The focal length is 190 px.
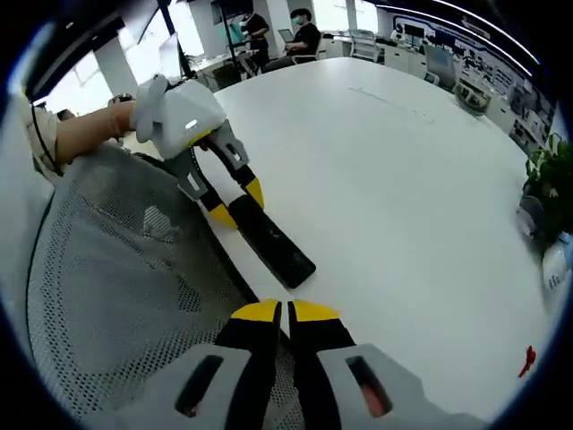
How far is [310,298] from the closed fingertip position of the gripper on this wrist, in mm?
86

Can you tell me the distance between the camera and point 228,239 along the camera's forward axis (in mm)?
256

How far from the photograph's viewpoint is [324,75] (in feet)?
1.975

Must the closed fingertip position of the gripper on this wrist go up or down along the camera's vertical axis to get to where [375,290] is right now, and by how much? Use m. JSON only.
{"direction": "down", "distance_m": 0.034}

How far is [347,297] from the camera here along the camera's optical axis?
0.194m

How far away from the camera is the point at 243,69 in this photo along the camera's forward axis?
201.6cm

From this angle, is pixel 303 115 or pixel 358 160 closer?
pixel 358 160

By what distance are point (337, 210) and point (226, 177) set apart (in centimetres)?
20.1

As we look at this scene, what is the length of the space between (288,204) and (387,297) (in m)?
0.188

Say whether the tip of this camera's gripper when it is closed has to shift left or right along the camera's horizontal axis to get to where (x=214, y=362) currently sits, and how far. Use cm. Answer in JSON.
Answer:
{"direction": "left", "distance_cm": 3.8}

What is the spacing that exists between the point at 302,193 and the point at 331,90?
43.8 cm

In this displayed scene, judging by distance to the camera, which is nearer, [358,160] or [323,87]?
[358,160]

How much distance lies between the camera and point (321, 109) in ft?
1.398

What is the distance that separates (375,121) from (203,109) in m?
0.399

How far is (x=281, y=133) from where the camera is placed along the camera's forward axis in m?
0.384

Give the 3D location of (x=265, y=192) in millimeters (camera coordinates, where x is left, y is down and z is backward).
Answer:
(31, -37, -297)

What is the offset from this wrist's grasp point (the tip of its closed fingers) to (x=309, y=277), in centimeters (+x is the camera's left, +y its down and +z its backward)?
(-1.7, 1.9, -8.8)

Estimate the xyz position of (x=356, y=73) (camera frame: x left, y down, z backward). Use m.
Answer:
(-0.317, -0.630, -0.614)

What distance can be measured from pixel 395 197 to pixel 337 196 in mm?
94

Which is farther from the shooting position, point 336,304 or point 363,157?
point 363,157

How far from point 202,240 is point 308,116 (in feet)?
1.199

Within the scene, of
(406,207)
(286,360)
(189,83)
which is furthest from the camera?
(406,207)

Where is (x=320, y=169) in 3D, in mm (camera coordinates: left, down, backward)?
(-59, -77, -308)

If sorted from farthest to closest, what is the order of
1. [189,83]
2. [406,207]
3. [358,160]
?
[358,160], [406,207], [189,83]

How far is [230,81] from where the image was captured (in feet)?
7.034

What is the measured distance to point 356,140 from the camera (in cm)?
34.0

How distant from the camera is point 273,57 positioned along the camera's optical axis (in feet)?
9.099
